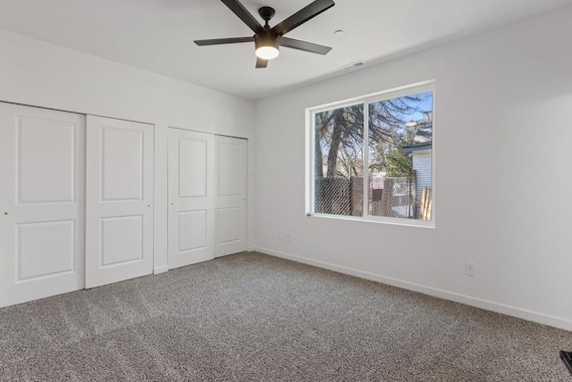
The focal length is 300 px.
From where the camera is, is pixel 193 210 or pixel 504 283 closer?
pixel 504 283

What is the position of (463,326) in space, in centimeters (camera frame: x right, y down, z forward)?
(152, 115, 260)

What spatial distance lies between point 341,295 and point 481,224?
157 centimetres

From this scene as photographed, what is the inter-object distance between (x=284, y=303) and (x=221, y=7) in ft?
9.21

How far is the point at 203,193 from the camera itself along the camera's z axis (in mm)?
4632

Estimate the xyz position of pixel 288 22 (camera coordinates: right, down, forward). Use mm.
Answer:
(15, -1305, 2292)

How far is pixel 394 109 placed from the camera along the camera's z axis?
3.74 meters

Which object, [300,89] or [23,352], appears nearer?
[23,352]

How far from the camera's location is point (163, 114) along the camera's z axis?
4.06m

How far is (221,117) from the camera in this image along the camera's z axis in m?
4.81

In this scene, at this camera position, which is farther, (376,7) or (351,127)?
(351,127)

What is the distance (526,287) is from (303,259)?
8.79 feet

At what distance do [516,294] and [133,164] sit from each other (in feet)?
14.4

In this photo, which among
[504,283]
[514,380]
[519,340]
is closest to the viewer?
[514,380]

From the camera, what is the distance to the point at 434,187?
129 inches

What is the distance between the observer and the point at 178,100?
13.9ft

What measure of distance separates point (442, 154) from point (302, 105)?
2.17m

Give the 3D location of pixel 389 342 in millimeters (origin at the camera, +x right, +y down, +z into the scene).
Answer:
(800, 1169, 2352)

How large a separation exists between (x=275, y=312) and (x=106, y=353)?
1.39 metres

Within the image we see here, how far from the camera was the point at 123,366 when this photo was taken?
6.64 feet

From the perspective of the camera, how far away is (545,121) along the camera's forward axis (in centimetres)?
260

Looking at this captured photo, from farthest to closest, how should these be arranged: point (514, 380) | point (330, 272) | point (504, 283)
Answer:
point (330, 272) → point (504, 283) → point (514, 380)

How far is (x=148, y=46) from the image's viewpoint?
318 centimetres
